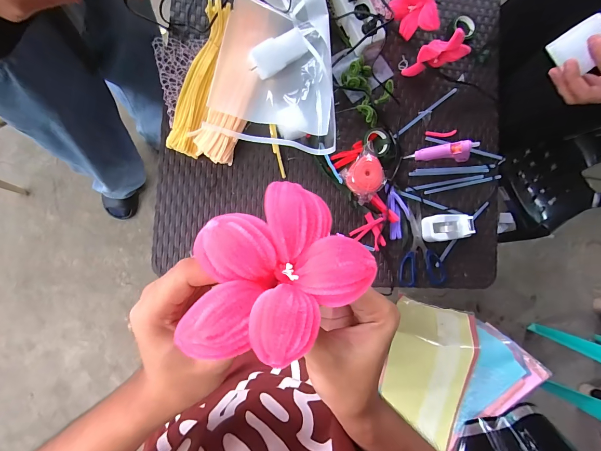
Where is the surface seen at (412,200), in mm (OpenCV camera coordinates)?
(244, -54, 643)

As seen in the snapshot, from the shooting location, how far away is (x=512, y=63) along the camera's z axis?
28.03 inches

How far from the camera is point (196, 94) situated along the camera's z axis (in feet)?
1.80

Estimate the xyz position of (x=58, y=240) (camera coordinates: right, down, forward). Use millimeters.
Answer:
(-981, 60, 1190)

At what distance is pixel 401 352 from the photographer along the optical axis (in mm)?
1009

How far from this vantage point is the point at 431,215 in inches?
24.57

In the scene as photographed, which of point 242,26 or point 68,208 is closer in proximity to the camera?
point 242,26

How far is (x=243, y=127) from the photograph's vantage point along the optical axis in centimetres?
57.1

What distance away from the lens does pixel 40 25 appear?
0.43 meters

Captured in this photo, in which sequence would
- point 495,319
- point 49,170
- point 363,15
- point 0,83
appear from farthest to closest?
point 495,319, point 49,170, point 363,15, point 0,83

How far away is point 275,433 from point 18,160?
1.52m

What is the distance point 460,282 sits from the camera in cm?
64.9

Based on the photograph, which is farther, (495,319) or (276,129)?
(495,319)

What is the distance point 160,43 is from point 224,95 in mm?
163

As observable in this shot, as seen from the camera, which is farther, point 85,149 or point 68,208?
point 68,208

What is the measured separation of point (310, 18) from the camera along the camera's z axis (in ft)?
1.89

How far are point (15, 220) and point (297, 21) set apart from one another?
52.92 inches

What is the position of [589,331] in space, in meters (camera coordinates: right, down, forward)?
(1.513, 0.554, 1.537)

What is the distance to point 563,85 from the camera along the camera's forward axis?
353 mm

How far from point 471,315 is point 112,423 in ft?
3.78

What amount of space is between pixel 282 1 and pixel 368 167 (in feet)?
1.22

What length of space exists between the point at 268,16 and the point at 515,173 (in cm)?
99.4

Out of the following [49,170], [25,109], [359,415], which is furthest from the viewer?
[49,170]
